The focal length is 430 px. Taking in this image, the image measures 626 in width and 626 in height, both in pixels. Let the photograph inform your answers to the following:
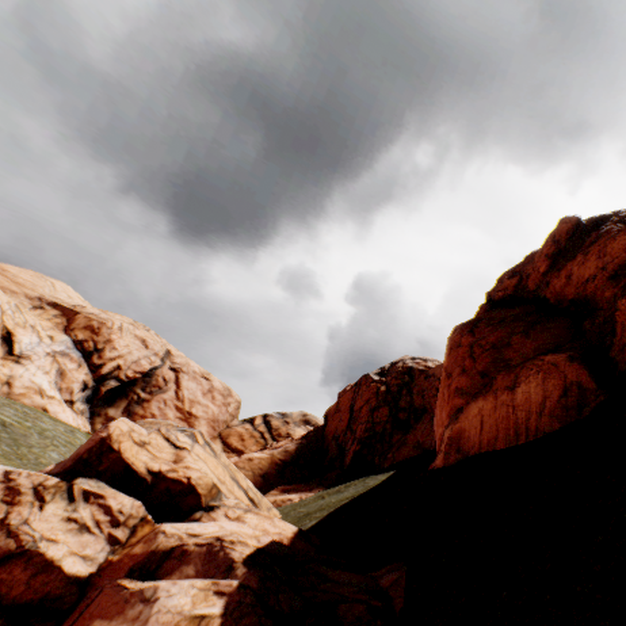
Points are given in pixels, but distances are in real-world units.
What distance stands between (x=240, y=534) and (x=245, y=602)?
4.55 m

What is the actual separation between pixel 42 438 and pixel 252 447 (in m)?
33.8

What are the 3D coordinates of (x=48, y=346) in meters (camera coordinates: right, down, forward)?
(-29.60, 4.01, 50.57)

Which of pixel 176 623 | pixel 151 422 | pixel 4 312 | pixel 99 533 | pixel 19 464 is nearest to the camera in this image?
pixel 176 623

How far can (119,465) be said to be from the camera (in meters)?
15.8

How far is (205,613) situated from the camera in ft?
26.1

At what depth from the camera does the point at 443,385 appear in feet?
60.8

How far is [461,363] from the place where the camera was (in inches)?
678

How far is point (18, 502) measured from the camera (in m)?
12.8

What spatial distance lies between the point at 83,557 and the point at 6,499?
2.96 meters

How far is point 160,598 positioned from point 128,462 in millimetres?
8446

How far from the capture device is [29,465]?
86.6ft

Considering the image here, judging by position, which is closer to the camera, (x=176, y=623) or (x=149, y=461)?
(x=176, y=623)

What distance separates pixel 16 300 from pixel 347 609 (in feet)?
195

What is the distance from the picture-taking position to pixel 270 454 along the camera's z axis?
118ft

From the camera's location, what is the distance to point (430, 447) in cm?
2977

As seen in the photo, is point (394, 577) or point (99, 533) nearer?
point (394, 577)

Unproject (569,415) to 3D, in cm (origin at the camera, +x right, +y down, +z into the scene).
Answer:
(815, 327, 1304)

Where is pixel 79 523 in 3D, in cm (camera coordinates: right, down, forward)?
(-689, 630, 1288)

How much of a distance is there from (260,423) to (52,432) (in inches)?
1431

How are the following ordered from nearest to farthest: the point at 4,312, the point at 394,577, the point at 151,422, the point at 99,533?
the point at 394,577 → the point at 99,533 → the point at 151,422 → the point at 4,312

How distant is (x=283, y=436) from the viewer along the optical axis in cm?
6387

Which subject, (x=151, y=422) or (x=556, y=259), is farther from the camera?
(x=151, y=422)
